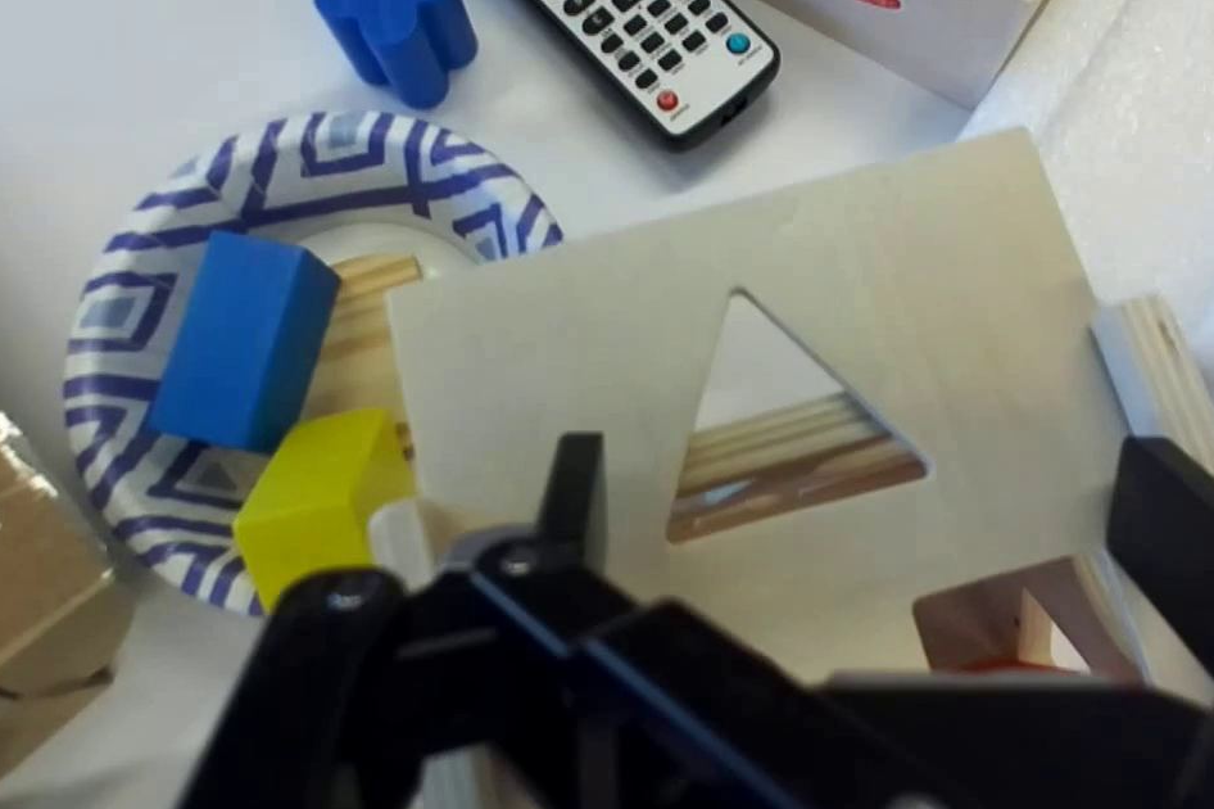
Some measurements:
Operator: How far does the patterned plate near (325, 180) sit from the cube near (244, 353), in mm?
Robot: It's about 65 mm.
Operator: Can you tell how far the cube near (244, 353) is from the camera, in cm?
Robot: Close to 26.1 cm.
